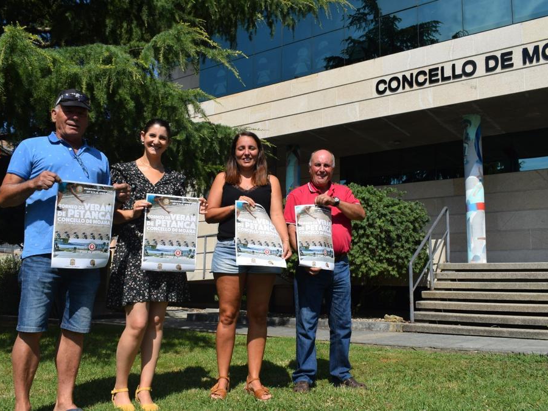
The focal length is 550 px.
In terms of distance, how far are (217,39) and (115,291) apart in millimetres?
7912

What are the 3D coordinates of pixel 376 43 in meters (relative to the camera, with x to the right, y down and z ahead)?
(2.56, -4.04, 13.79)

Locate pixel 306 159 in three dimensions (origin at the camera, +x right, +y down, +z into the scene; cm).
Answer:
(99, -140, 1687)

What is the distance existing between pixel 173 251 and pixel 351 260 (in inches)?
283

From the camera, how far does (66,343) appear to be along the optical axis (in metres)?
3.45

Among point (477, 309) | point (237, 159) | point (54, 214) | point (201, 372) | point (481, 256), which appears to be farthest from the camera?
point (481, 256)

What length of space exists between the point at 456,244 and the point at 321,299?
35.4ft

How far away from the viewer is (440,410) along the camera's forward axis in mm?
3571

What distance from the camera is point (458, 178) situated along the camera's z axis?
14783 mm

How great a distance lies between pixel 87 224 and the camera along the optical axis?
3382 mm

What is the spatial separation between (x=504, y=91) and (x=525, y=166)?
10.6ft

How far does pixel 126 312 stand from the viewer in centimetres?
379

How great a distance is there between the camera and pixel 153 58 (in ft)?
22.0

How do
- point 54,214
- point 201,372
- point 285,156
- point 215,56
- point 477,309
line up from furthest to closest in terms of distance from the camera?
point 285,156, point 477,309, point 215,56, point 201,372, point 54,214

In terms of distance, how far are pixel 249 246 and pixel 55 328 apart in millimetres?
6373

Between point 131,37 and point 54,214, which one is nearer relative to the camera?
point 54,214

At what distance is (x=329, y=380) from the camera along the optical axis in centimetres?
463

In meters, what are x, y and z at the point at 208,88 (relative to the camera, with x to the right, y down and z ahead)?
(-2.06, -3.68, 17.28)

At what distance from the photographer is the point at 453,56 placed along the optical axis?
1239 cm

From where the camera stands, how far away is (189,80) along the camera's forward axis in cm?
1884

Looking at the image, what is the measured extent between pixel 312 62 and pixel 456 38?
12.6ft

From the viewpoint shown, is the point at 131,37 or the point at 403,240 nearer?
the point at 131,37

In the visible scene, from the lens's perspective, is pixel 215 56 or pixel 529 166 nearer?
pixel 215 56
